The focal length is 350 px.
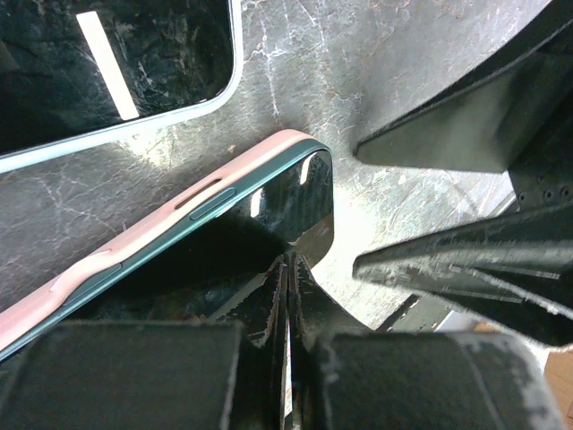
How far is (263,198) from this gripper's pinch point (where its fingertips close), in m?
0.036

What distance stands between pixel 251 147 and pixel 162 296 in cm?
6.1

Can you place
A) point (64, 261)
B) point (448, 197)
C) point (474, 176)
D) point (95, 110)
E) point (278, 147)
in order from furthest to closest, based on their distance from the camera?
point (474, 176), point (448, 197), point (278, 147), point (64, 261), point (95, 110)

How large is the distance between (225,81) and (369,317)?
23.9 cm

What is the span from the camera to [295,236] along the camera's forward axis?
5.94 inches

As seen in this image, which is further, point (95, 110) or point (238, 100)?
point (238, 100)

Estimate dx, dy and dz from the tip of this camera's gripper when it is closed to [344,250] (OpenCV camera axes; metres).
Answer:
(0.033, 0.002, 0.063)

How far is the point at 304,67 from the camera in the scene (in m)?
0.133

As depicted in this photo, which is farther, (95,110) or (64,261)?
(64,261)

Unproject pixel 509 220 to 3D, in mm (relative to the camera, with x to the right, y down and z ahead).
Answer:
(67, 1, 106)

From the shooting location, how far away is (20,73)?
0.227ft

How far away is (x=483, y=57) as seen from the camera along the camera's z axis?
9.14 inches

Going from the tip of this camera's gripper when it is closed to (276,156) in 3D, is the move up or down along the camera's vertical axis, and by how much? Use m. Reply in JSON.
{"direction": "up", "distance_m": 0.040}

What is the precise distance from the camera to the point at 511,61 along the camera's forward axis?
132 millimetres

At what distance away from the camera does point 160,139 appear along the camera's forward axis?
0.107m

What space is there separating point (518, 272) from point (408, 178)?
123 millimetres

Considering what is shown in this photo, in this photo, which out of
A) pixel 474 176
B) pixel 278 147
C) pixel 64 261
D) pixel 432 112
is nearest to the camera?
pixel 64 261

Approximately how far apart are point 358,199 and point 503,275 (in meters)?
0.093

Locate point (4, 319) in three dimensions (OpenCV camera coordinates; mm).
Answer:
(-77, 28, 94)

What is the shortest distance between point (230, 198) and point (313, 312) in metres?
0.050

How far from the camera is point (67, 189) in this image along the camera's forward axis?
0.095 metres

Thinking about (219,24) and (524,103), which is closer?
(219,24)

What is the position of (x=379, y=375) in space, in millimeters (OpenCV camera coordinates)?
(8, 14, 31)

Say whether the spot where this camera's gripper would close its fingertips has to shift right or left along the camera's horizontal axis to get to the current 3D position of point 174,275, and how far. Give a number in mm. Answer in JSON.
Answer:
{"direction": "left", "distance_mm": 37}

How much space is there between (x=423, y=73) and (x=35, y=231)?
0.190 m

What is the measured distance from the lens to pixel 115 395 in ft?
0.098

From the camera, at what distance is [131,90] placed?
0.084 m
